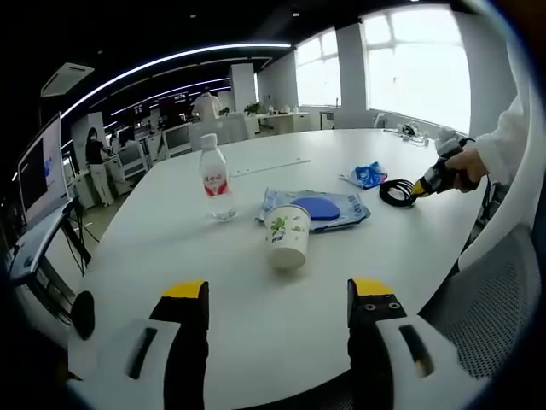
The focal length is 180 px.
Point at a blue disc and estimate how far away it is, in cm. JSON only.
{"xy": [322, 209], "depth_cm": 35.5}
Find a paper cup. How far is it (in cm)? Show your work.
Pixel: (287, 222)
Edge pixels: (287, 205), (287, 268)
Apparent span = 268 − 205 = 63 px
Real span ≈ 9.4 cm
Depth = focal length × real span / apparent span = 180 × 9.4 / 63 = 26.9 cm
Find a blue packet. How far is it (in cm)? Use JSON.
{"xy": [367, 177], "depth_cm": 46.8}
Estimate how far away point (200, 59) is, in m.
3.511
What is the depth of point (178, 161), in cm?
88.4
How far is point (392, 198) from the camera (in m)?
0.364
